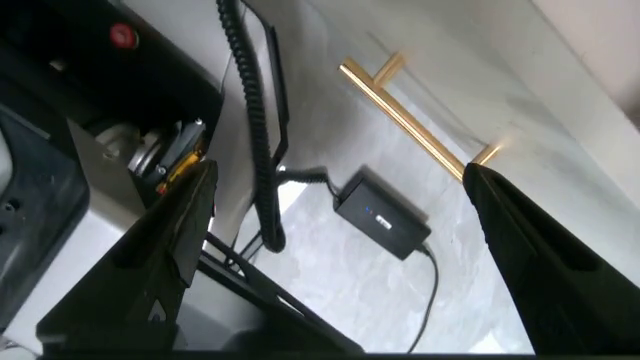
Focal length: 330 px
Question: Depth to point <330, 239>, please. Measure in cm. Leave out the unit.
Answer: 70.2

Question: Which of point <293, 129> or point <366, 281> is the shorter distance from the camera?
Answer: point <293, 129>

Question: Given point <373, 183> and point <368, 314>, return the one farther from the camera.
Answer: point <368, 314>

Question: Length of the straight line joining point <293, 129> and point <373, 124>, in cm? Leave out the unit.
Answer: 15.2

